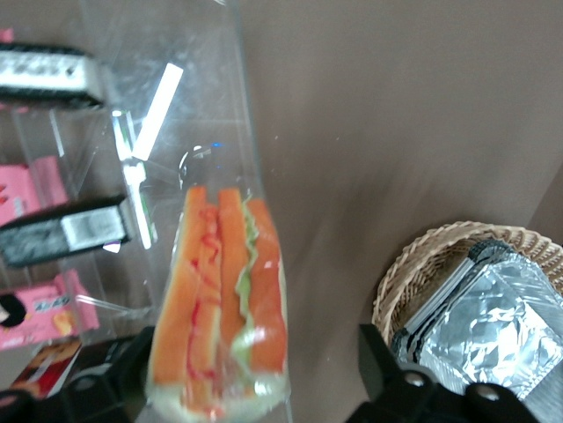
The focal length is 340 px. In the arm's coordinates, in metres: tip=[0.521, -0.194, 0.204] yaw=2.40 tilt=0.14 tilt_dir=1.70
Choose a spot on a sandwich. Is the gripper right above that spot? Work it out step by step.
Sandwich: pixel (224, 300)
Where the gripper would land: (264, 328)
Error right in the image ≈ -0.016 m
Error up in the image ≈ 0.022 m
Image right, in the arm's axes = (cos(yaw), sin(yaw)) = (cos(2.40), sin(2.40)) = (-0.737, 0.675)
Image up, in the arm's axes = (-sin(yaw), cos(yaw)) = (-0.675, -0.737)
Move = error right * image right + error up * image up = -0.016 * (-0.737, 0.675) + 0.022 * (-0.675, -0.737) = (-0.003, -0.027) m
Goal = tip + move = (0.521, -0.194) + (-0.003, -0.027) = (0.518, -0.221) m
Distance to move = sqrt((-0.003)^2 + (-0.027)^2) = 0.027 m
Lined up (within 0.02 m)? 0.027 >= 0.02, so no
